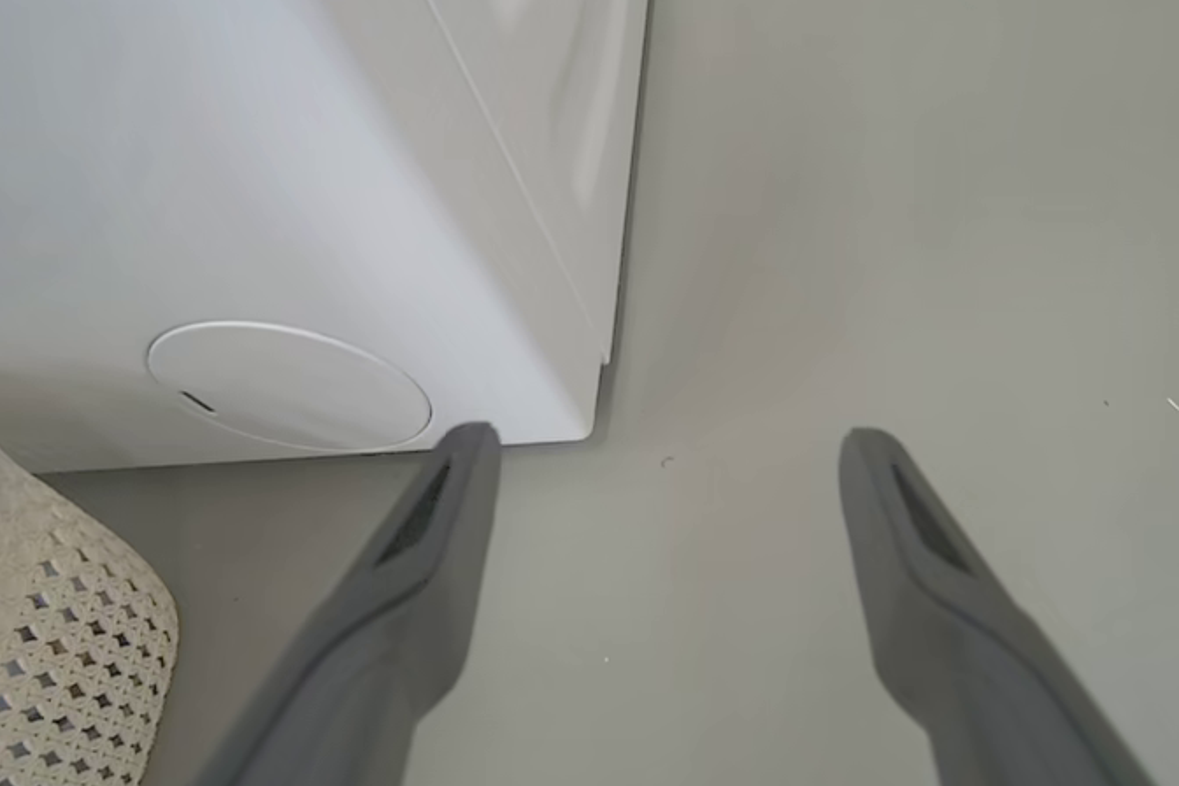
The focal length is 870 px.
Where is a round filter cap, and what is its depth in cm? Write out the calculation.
Position in the image: (292, 386)
Opposite edges: (150, 350), (428, 423)
Size in the image = sqrt((428 - 150)**2 + (423 - 350)**2) = 287 px
Physical size ~ 10.6 cm
Depth = focal length * physical size / size in the image = 870 * 10.6 / 287 = 32.1 cm
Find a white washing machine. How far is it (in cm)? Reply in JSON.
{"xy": [46, 118], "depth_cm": 22.2}
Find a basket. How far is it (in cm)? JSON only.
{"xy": [46, 664], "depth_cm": 30.4}
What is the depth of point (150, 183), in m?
0.241
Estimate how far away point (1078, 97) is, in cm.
43.2
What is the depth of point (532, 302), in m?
0.307
